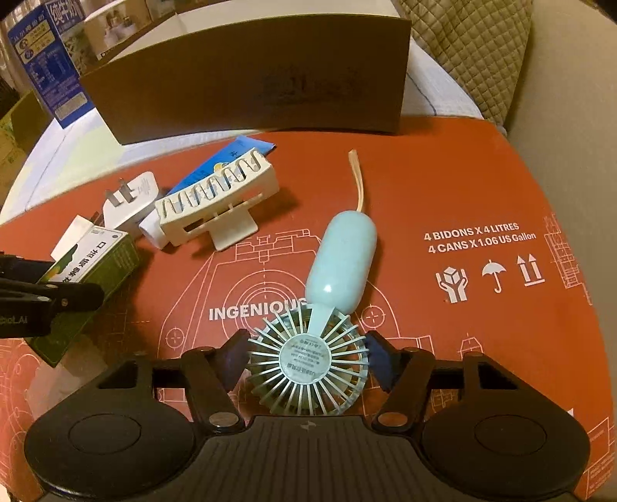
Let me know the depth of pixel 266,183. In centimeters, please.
I'd say 18.6 centimeters.
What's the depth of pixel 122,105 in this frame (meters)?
That's 0.233 meters.
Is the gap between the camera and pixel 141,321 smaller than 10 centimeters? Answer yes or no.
no
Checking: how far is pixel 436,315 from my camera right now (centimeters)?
I'd estimate 16.8 centimeters.
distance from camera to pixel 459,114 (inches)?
Maybe 10.2 inches.
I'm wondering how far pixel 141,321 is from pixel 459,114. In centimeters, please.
Best guess: 36.9 centimeters.
